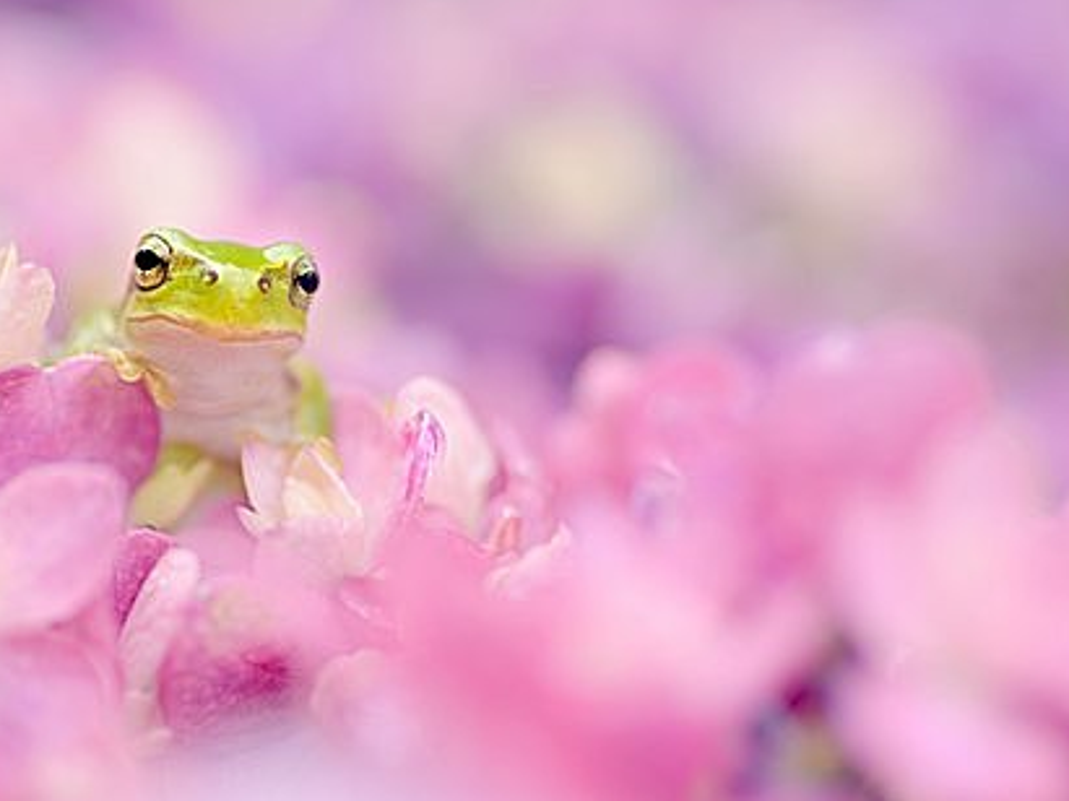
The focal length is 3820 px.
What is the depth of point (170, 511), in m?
0.23
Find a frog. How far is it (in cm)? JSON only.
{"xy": [214, 357], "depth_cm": 25.3}
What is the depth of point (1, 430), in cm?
22.5
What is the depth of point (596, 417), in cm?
25.6
